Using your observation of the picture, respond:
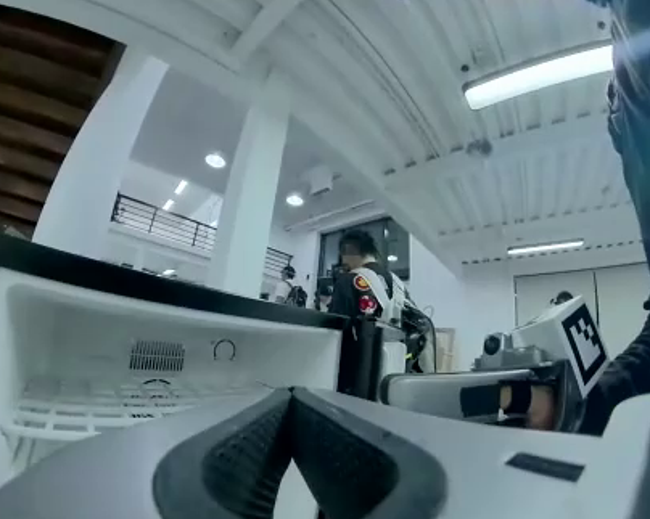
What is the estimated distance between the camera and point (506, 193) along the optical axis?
268.7 centimetres

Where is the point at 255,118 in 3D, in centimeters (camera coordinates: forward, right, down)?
(141.4, -42.6, -92.7)

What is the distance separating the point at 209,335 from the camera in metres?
0.395

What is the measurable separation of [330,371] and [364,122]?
86.52 inches

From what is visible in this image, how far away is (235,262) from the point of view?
1.131m

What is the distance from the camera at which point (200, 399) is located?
35.2cm

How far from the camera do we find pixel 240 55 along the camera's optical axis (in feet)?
4.010

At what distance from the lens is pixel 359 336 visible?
357mm

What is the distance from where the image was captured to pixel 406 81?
5.133ft

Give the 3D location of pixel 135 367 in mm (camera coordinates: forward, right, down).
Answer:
(279, -283, 164)

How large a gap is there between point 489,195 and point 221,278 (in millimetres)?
3179

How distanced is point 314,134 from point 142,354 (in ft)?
6.369

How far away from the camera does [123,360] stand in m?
0.266

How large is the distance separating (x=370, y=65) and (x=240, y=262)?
161.8 cm

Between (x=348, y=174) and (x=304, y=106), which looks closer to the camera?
(x=304, y=106)

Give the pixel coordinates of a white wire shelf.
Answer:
(81, 415)

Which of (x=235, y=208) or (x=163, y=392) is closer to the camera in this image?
(x=163, y=392)

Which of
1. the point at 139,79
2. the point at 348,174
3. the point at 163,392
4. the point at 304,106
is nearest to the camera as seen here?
the point at 163,392
